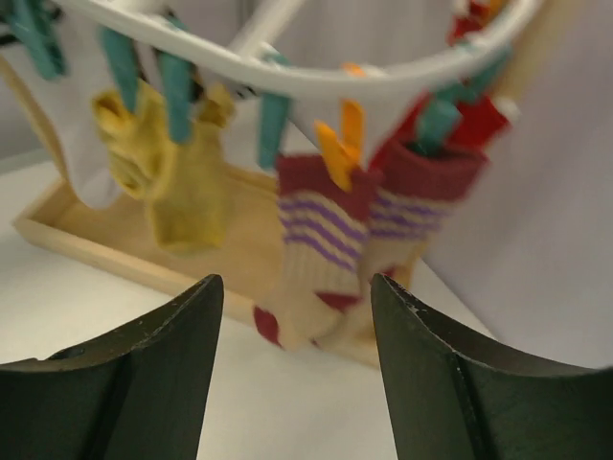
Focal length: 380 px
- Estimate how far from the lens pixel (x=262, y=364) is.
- 0.500 metres
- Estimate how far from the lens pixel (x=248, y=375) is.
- 0.489 metres
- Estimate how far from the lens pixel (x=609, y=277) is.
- 0.388 metres
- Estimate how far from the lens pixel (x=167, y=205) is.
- 0.273 metres
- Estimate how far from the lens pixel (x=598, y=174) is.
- 0.363 metres
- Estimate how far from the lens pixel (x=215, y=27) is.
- 0.765 metres
